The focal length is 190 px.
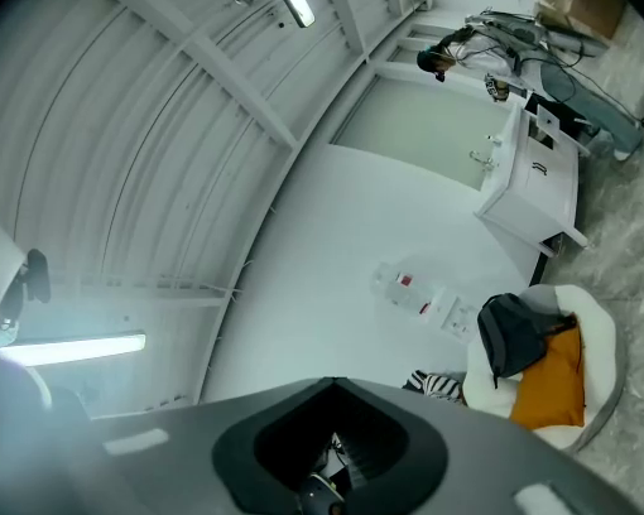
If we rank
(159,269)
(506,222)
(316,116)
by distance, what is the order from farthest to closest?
(316,116), (159,269), (506,222)

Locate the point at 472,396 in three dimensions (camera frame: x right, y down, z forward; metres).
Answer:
(0.847, 0.761, 0.711)

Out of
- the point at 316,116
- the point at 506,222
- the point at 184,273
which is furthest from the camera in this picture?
the point at 316,116

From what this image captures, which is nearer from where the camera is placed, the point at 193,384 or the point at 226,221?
the point at 226,221

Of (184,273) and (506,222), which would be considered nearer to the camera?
(506,222)

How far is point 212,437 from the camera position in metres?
0.040

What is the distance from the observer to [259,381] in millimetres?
2010

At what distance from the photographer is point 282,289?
81.72 inches

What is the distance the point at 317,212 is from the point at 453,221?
4.412 feet

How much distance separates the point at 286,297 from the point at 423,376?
1.565 m

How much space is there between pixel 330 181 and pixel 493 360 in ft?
6.926

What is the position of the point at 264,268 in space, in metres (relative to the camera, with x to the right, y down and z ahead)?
(-0.684, 0.120, 2.234)

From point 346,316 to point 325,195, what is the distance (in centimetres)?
129.6

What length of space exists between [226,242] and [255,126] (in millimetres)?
1323

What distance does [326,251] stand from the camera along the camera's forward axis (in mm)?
1931

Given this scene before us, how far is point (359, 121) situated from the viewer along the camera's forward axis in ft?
7.576

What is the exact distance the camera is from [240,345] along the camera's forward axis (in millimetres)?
2226

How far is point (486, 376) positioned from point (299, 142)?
2737 millimetres

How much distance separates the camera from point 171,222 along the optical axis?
1.546 meters

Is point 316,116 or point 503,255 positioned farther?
point 316,116

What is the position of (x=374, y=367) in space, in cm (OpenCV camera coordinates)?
(47.4, 100.1, 151.8)

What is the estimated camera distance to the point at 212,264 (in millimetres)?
2109

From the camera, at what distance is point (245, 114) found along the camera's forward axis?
65.63 inches
